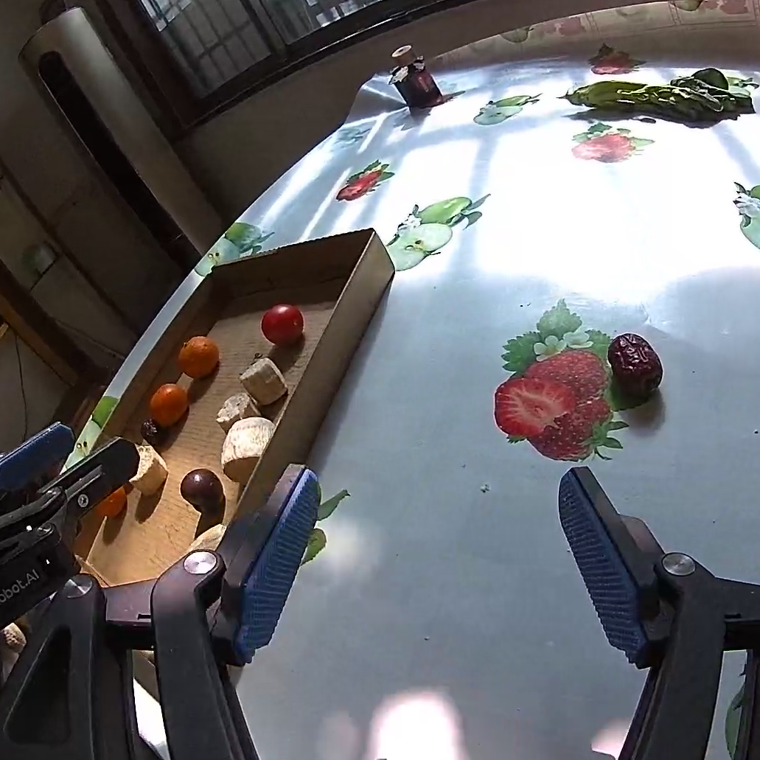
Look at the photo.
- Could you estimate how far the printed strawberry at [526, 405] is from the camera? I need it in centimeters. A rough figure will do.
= 21
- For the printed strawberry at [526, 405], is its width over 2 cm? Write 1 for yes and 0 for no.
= 1
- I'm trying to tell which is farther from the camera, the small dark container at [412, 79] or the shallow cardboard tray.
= small dark container
